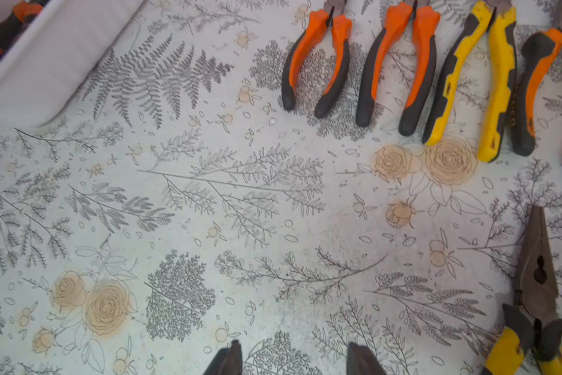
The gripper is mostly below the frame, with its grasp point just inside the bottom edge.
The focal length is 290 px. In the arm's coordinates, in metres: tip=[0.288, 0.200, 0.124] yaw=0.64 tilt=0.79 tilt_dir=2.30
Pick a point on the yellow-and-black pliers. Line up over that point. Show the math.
Yellow-and-black pliers: at (491, 18)
Where the gripper would land: (305, 334)
Offset right in the picture ≈ 0.154 m
Offset up in the picture ≈ 0.224 m
Picture right, in the arm's axes = (cos(yaw), sin(yaw)) = (cos(0.64), sin(0.64)) = (0.802, 0.597)
Picture up, in the arm's axes = (-sin(yaw), cos(yaw)) = (-0.597, 0.802)
Move = offset right · picture right + offset up · picture up = 0.154 · (0.802, 0.597) + 0.224 · (-0.597, 0.802) = (-0.010, 0.272) m
Target = tip + move = (0.288, 0.200) + (-0.010, 0.272) = (0.278, 0.472) m
Distance to move = √((-0.010)² + 0.272²) = 0.272 m
Lined up already (within 0.02 m)? 0.272 ≥ 0.02, so no
